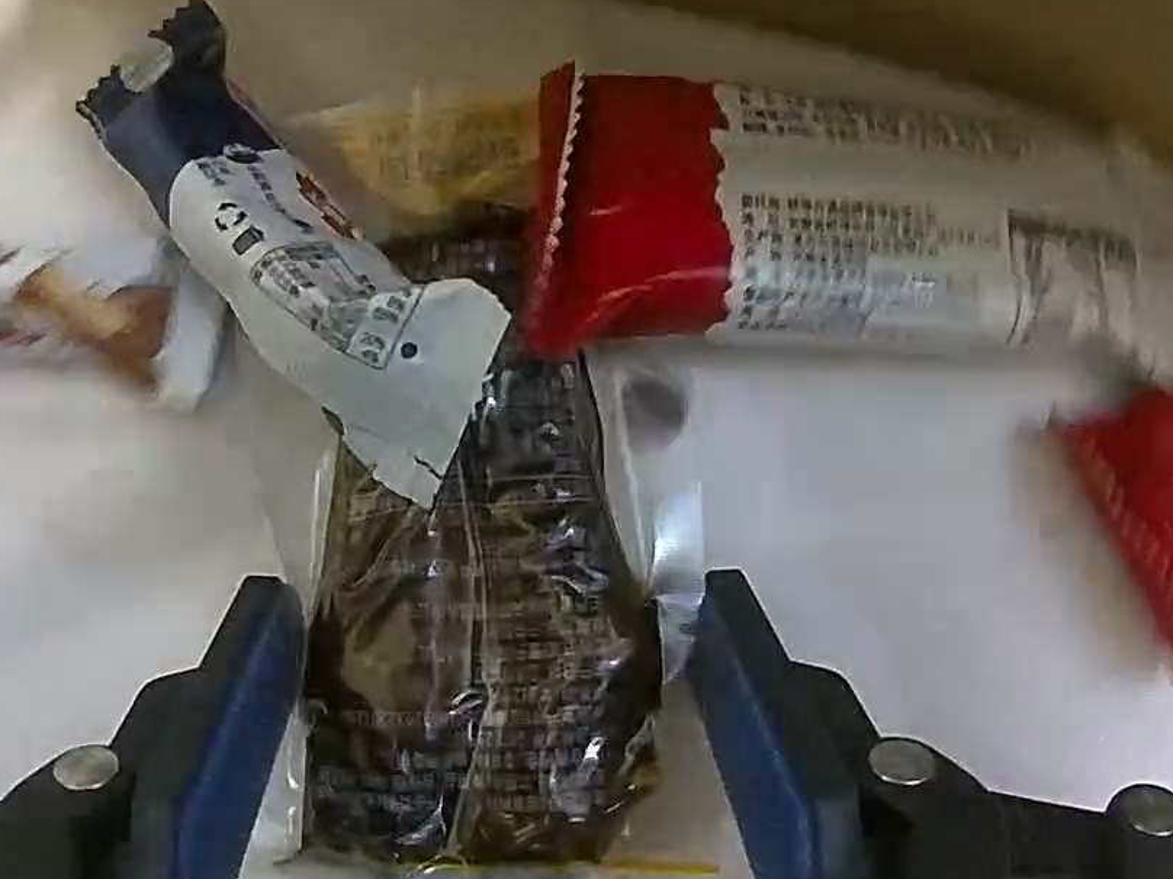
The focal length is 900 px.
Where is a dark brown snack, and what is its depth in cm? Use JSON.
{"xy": [484, 669], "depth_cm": 10.1}
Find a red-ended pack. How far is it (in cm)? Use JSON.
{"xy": [951, 216], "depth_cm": 10.7}
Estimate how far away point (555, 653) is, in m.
0.101
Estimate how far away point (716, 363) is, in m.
0.123
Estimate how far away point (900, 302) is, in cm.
11.0
